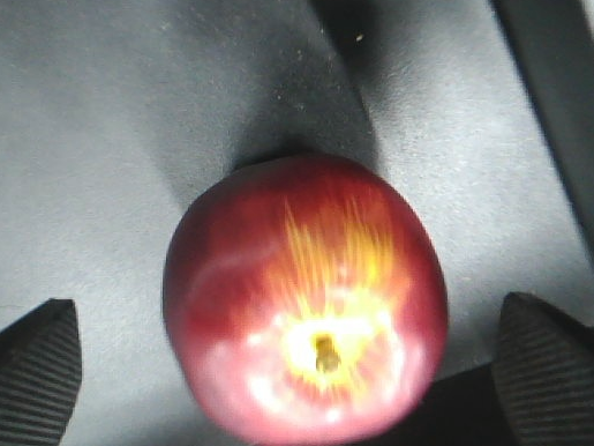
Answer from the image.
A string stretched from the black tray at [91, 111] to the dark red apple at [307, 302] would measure 10 cm.
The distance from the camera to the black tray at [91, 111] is 18 cm.
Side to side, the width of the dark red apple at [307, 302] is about 7 cm.
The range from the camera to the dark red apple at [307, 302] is 12 cm.
